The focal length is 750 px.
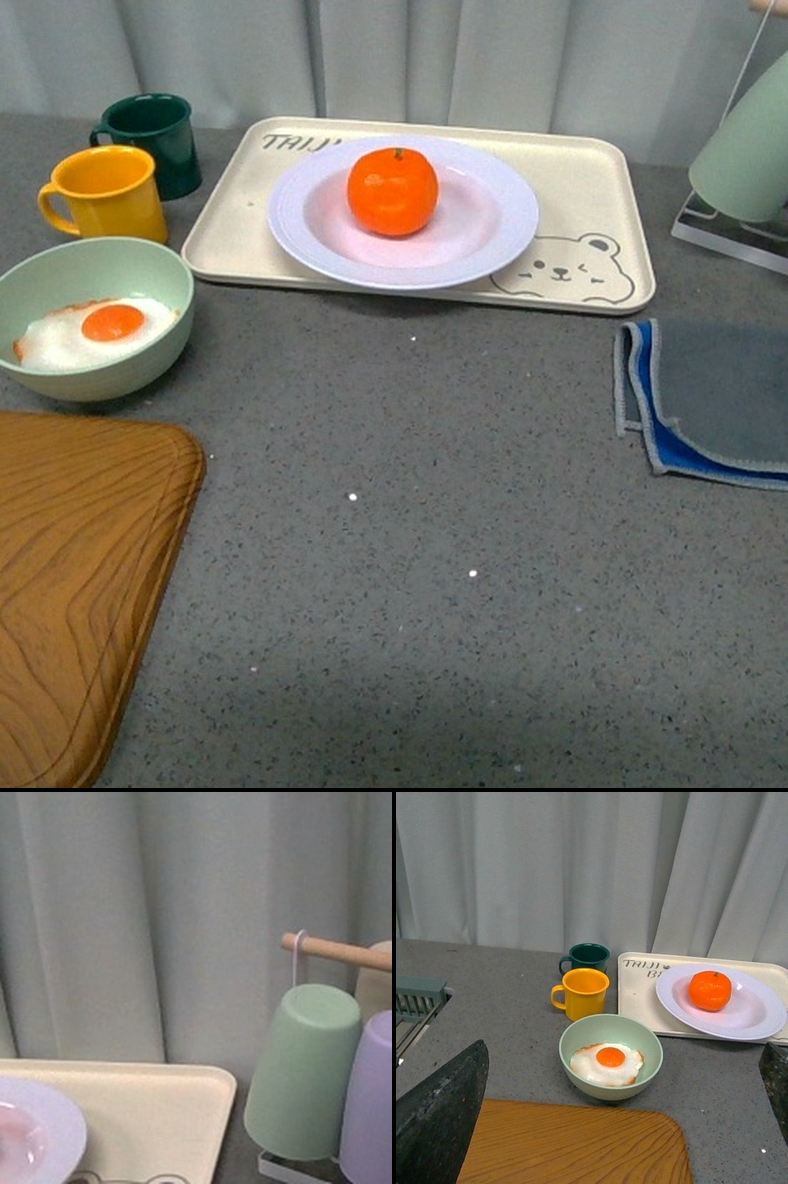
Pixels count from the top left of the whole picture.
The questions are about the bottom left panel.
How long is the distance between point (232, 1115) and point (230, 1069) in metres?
0.068

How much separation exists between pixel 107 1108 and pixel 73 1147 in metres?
0.108

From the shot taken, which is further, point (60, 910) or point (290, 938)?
point (60, 910)

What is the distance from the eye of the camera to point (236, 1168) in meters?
0.587

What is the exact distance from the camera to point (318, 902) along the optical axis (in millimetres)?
634

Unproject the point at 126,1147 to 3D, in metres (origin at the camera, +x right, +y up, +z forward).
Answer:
(-0.058, -0.134, 0.622)

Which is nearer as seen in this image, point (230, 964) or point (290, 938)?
point (290, 938)

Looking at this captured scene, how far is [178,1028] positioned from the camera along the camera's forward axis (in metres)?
0.723

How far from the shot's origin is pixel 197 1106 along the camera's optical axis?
673mm

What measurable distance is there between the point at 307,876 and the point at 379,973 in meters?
0.115

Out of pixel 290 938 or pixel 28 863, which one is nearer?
pixel 290 938

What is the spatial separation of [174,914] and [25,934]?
14.2 centimetres

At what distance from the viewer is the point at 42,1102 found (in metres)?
0.639

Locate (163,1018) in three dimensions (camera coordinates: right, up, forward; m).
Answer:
(-0.030, -0.031, 0.723)

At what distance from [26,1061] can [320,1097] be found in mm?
373

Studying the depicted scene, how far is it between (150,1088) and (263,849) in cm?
24.7

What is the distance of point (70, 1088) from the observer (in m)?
0.719

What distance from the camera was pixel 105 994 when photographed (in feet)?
2.296

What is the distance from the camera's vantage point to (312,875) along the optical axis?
62.3 centimetres

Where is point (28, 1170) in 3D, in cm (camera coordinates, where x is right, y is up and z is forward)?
(-13.0, -14.2, 58.4)

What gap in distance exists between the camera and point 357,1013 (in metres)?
0.476
